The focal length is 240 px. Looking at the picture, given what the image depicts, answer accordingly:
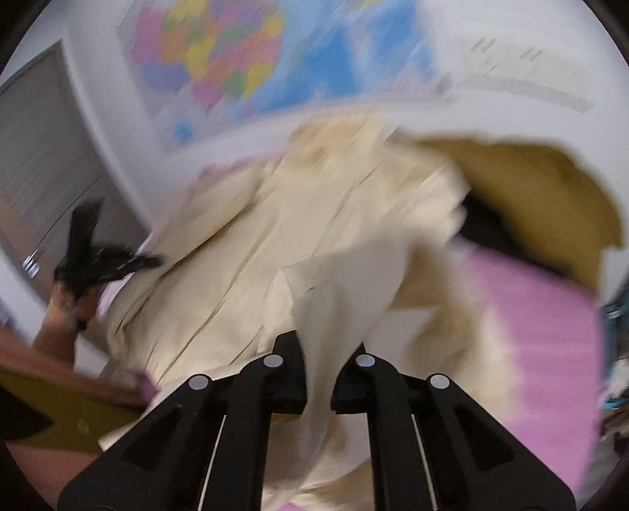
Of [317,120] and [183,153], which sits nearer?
[317,120]

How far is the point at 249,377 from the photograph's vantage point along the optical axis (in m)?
0.068

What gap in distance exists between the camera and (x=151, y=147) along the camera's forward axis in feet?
2.454

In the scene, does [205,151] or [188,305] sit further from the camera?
[205,151]

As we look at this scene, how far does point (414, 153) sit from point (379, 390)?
335 millimetres

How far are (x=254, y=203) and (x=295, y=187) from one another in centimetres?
8.0

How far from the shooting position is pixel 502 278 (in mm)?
215

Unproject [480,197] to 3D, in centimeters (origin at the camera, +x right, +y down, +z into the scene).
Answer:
(20.1, -7.6, 24.6)

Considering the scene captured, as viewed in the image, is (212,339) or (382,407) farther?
(212,339)

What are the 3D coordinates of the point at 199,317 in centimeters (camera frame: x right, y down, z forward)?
(-15.4, 7.5, 28.6)

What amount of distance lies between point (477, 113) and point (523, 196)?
18.0cm

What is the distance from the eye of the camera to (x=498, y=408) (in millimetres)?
134

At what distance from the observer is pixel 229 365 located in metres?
0.231

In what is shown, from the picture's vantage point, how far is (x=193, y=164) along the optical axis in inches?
28.32

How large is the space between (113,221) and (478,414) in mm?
1730

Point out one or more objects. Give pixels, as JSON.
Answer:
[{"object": "grey door", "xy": [35, 157]}]

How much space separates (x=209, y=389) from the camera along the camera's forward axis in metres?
0.062

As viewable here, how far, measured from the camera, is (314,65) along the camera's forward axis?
1.121 ft
